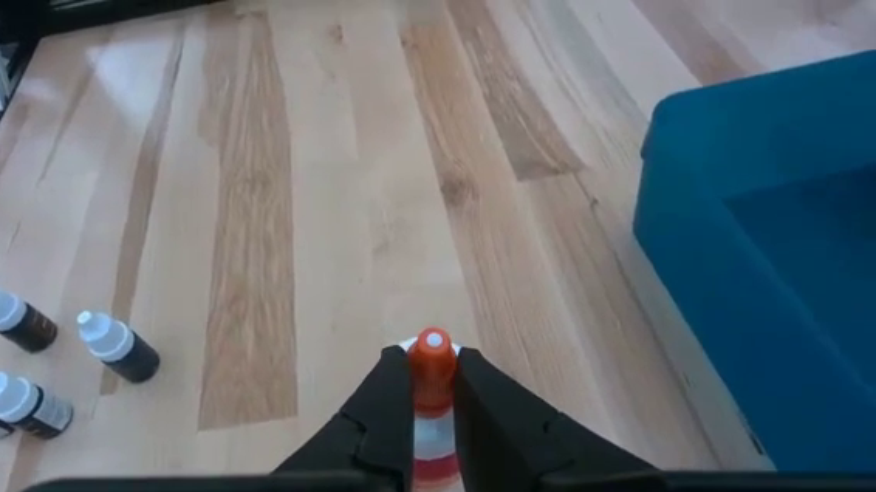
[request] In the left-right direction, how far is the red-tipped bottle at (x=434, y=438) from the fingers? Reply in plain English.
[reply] From here, 2 mm to the right.
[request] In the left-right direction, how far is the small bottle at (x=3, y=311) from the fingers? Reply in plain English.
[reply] From here, 192 mm to the left.
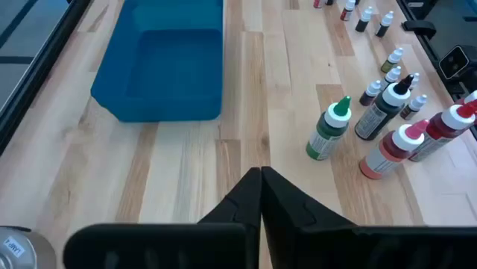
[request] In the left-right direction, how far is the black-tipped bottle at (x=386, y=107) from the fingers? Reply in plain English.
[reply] From here, 176 mm to the right.
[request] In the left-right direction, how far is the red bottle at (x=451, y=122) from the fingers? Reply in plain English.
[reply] From here, 237 mm to the right.
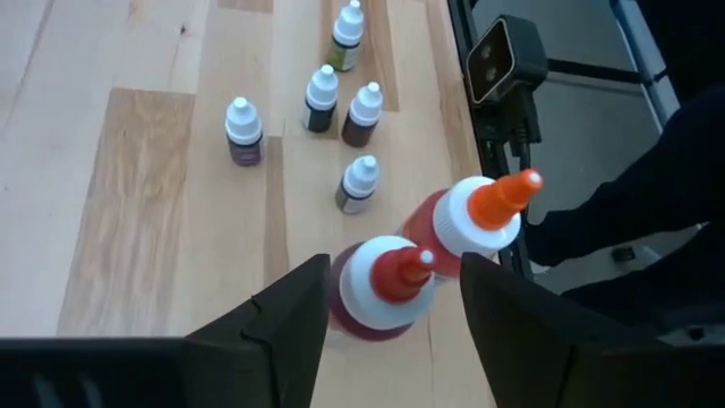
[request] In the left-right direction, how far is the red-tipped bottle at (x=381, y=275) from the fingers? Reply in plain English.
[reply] From here, 6 mm to the left.
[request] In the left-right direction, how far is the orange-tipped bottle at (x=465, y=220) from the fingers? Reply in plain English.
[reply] From here, 23 mm to the right.
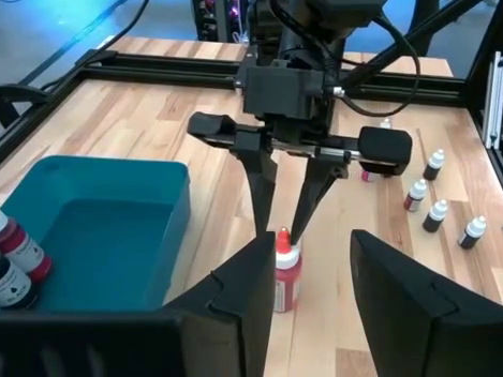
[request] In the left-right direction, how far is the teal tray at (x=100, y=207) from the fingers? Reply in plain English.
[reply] From here, 251 mm to the left.
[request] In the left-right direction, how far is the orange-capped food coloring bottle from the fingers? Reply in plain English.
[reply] From here, 8 mm to the left.
